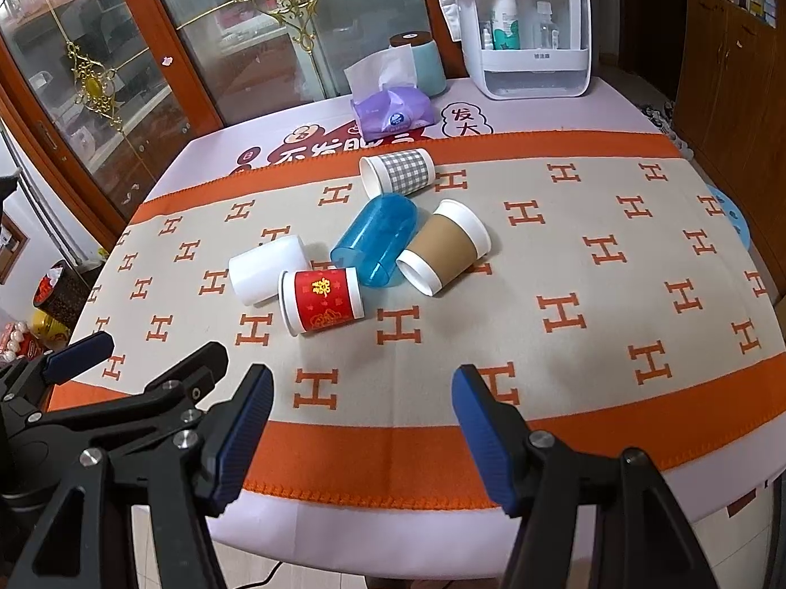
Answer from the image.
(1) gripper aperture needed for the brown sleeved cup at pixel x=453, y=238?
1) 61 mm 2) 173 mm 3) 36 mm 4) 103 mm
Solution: 1
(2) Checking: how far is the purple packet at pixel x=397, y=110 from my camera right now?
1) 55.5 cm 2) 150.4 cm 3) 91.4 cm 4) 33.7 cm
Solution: 1
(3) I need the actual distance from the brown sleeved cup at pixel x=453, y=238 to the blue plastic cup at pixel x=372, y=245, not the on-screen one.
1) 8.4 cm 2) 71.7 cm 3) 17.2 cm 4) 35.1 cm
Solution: 1
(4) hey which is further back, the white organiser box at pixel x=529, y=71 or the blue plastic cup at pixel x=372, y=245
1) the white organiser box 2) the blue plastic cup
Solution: 1
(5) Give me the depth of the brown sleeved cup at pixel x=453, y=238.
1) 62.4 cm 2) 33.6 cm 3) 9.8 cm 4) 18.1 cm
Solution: 2
